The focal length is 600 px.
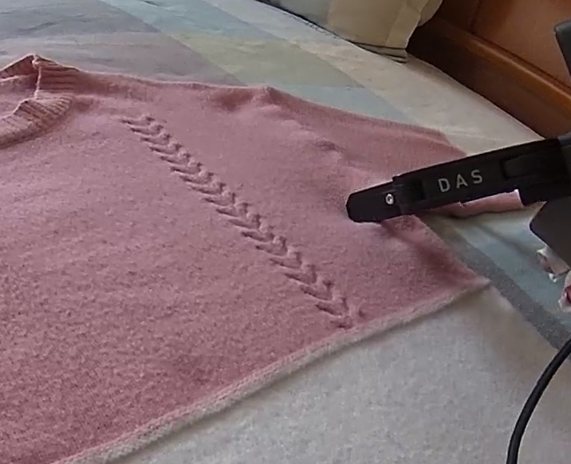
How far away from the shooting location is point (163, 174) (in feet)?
1.006

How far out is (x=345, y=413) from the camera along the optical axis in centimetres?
20.3

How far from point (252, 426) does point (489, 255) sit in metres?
0.237

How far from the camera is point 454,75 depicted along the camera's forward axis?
2.906 ft

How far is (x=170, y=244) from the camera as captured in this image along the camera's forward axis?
0.831ft

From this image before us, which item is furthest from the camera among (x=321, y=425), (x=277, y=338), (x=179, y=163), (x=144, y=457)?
(x=179, y=163)

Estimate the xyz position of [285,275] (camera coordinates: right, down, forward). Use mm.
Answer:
(0, 19, 260)

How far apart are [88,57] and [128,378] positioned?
34.2 centimetres

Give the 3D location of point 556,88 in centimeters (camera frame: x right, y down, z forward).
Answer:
(38.8, -21.8, 77.3)

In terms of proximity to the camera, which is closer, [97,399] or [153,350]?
[97,399]

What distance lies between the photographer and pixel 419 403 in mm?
221

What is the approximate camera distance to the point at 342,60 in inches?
27.06

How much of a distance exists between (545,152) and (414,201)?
7.0cm

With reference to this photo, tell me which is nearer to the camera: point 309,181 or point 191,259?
point 191,259

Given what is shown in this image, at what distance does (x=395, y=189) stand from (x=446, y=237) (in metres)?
0.087

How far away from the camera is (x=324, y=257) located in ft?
0.930

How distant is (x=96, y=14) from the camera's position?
571 millimetres

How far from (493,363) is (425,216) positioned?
0.441ft

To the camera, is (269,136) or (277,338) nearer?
(277,338)

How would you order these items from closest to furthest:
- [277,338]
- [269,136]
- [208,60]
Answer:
[277,338]
[269,136]
[208,60]

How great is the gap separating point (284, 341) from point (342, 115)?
0.295 meters

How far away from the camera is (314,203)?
0.327 m

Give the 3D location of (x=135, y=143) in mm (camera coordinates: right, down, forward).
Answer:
(-82, -52, 328)
